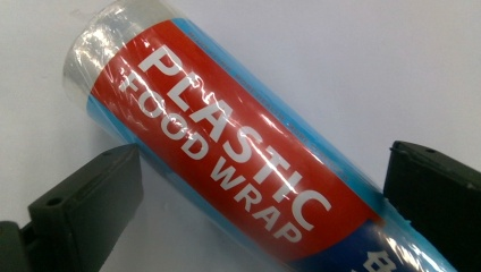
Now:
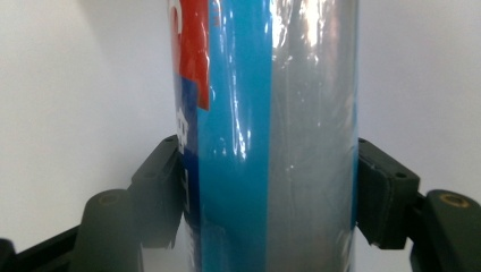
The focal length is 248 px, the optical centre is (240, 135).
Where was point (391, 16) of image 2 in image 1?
[385, 53]
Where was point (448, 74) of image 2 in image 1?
[418, 137]
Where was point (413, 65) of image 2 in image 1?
[389, 113]
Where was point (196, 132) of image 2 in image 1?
moved
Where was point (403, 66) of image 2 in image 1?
[379, 109]
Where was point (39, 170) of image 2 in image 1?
out of view
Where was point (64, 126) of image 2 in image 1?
out of view
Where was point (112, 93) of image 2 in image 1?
out of view
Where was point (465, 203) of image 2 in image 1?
on the gripper
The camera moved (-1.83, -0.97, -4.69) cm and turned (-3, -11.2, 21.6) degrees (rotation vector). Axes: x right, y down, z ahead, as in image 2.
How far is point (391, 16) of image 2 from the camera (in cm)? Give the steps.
Same point in image 1: (385, 53)
Lens distortion: small
Without the rotation = (385, 53) rotated by (3, 11.2, -21.6) degrees = (410, -40)
Shift in y = -40 − 16 = -56 px
Pixels from centre = -40 − 135 = -175 px
Depth = (focal length × move down − pixels from centre × move ahead) / shift = (248 × (-0.97) − (-175) × (-4.69)) / (-56) = (-240.56 − 820.75) / (-56) = -1061.31 / (-56) = 19.0 cm
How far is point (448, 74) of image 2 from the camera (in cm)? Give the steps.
Same point in image 1: (418, 137)
Lens distortion: small
Without the rotation = (418, 137) rotated by (3, 11.2, -21.6) degrees = (488, 35)
Shift in x = 488 − 448 = 40 px
Pixels from centre = 488 − 240 = 248 px
Depth = (focal length × move right − pixels from centre × move ahead) / shift = (248 × (-1.83) − 248 × (-4.69)) / 40 = (-453.84 − (-1163.12)) / 40 = 709.28 / 40 = 17.7 cm
